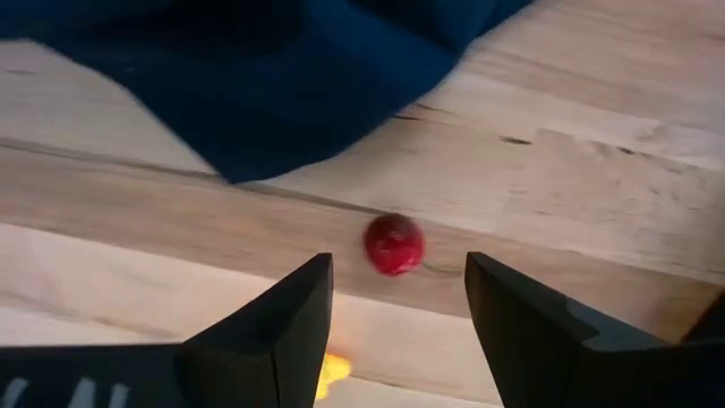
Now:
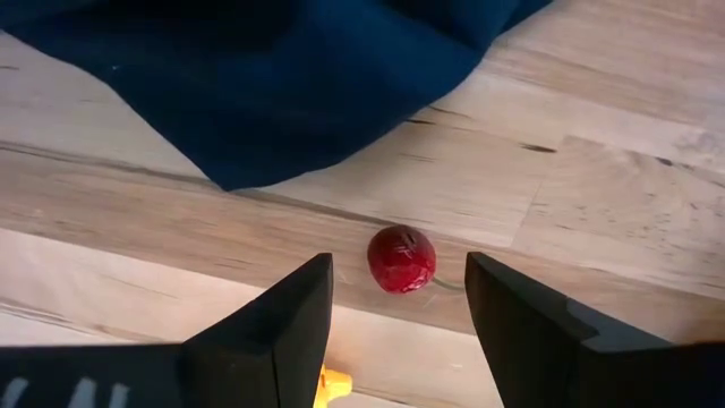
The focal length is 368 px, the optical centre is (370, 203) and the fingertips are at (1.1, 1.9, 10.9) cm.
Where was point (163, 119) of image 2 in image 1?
[175, 116]
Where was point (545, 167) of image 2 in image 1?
[522, 158]
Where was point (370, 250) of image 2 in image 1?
[365, 238]
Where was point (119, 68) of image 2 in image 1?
[133, 70]
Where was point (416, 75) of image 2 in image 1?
[402, 76]
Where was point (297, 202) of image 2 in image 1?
[297, 194]
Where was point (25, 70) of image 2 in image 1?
[40, 74]
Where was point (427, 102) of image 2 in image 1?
[412, 100]
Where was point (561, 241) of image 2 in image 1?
[539, 226]
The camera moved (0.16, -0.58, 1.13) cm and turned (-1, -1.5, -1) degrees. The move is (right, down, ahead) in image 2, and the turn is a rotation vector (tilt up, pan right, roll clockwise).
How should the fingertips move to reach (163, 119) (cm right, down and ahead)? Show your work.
Match in image 1: (175, 116)
Lens distortion: small
Without the rotation = (175, 116) rotated by (1, 1.5, 1) degrees = (188, 107)
Parallax in x = 188 − 163 = 25 px
Pixels from centre = 188 − 370 = -182 px
Depth = (focal length × move right − pixels from centre × move ahead) / parallax = (368 × 0.16 − (-182) × 1.13) / 25 = (58.88 − (-205.66)) / 25 = 264.54 / 25 = 10.6 cm
Right of the camera = (x − centre x) × depth / focal length = (163 − 370) × 10.6 / 368 = -6.0 cm
Down from the camera = (y − centre y) × depth / focal length = (119 − 203) × 10.6 / 368 = -2.4 cm
Offset = (right, down, depth) − fingertips = (-6.0, -2.4, 10.6) − (1.1, 1.9, 10.9) = (-7.1, -4.3, -0.3) cm
Between the fingers? no
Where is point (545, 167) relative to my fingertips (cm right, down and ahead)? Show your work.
Match in image 1: (522, 158)
Lens distortion: small
Without the rotation = (522, 158) rotated by (1, 1.5, 1) degrees = (535, 154)
Parallax in y = 154 − 167 = -13 px
Pixels from centre = 154 − 203 = -49 px
Depth = (focal length × move down − pixels from centre × move ahead) / parallax = (368 × (-0.58) − (-49) × 1.13) / (-13) = (-213.44 − (-55.37)) / (-13) = -158.07 / (-13) = 12.2 cm
Right of the camera = (x − centre x) × depth / focal length = (545 − 370) × 12.2 / 368 = 5.8 cm
Down from the camera = (y − centre y) × depth / focal length = (167 − 203) × 12.2 / 368 = -1.2 cm
Offset = (right, down, depth) − fingertips = (5.8, -1.2, 12.2) − (1.1, 1.9, 10.9) = (4.7, -3.1, 1.3) cm
Between the fingers? no
